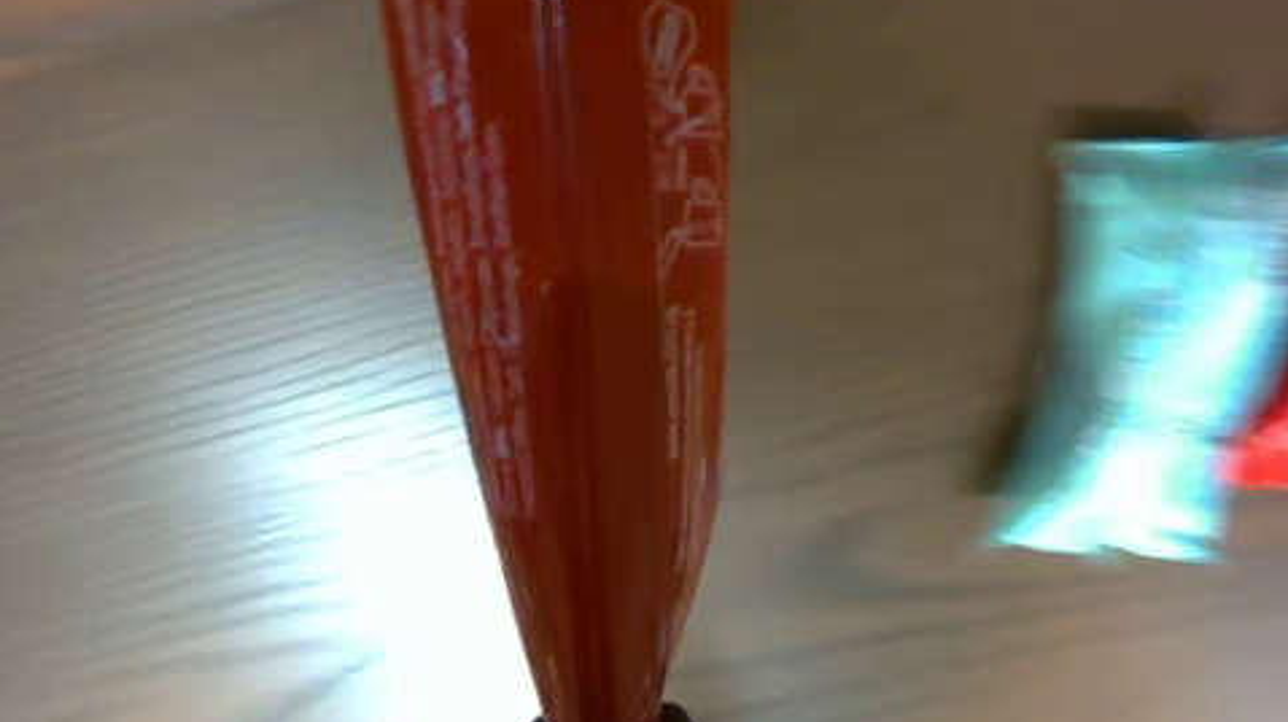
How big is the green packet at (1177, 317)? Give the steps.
Actual span ≈ 12.6 cm
Opposite edges: (1138, 554), (1206, 142)
Apparent span = √((1206 − 1138)² + (554 − 142)²) = 418 px
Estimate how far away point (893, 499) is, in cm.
28.5
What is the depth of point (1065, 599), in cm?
31.4
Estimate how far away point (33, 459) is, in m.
0.241
